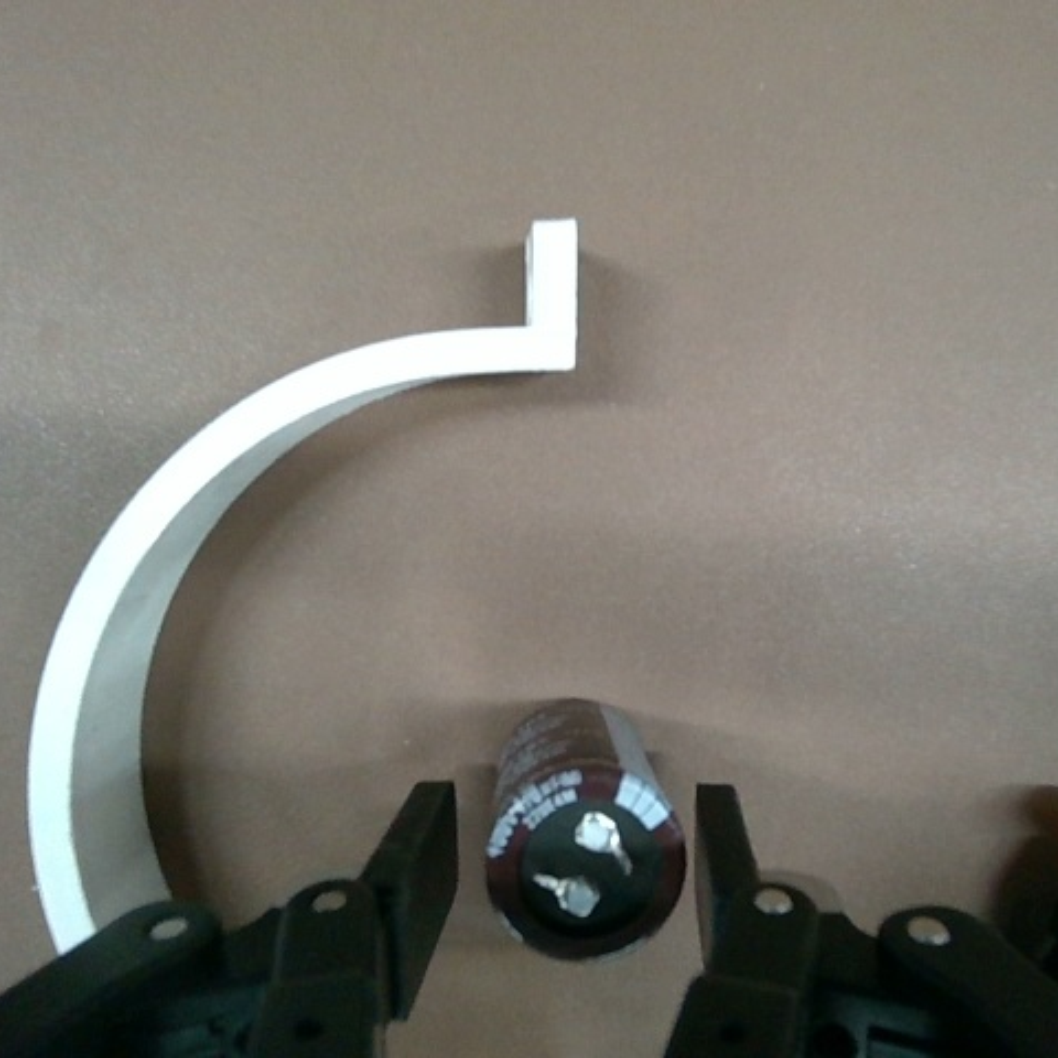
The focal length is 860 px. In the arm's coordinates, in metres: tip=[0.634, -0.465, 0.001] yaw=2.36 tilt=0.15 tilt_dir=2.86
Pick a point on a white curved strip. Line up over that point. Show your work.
White curved strip: pixel (159, 552)
Going straight down, the gripper lands at: (572, 861)
Error right in the image ≈ -0.068 m
Error up in the image ≈ 0.061 m
Image right, in the arm's axes = (cos(yaw), sin(yaw)) = (cos(2.36), sin(2.36)) = (-0.710, 0.704)
Image up, in the arm's axes = (-sin(yaw), cos(yaw)) = (-0.704, -0.710)
Move = error right × image right + error up × image up = -0.068 × (-0.710, 0.704) + 0.061 × (-0.704, -0.710) = (0.005, -0.091) m
New position = tip + move = (0.634, -0.465) + (0.005, -0.091) = (0.639, -0.556) m
Length of the move = √(0.005² + (-0.091)²) = 0.091 m
Lined up already (within 0.02 m)? 0.091 ≥ 0.02, so no
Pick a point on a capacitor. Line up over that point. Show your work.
Capacitor: pixel (576, 821)
Going straight down, the gripper lands at: (572, 861)
Error right in the image ≈ -0.001 m
Error up in the image ≈ 0.023 m
Image right, in the arm's axes = (cos(yaw), sin(yaw)) = (cos(2.36), sin(2.36)) = (-0.710, 0.704)
Image up, in the arm's axes = (-sin(yaw), cos(yaw)) = (-0.704, -0.710)
Move = error right × image right + error up × image up = -0.001 × (-0.710, 0.704) + 0.023 × (-0.704, -0.710) = (-0.015, -0.017) m
New position = tip + move = (0.634, -0.465) + (-0.015, -0.017) = (0.619, -0.482) m
Length of the move = √((-0.015)² + (-0.017)²) = 0.023 m
Lined up already (within 0.02 m)? 0.023 ≥ 0.02, so no
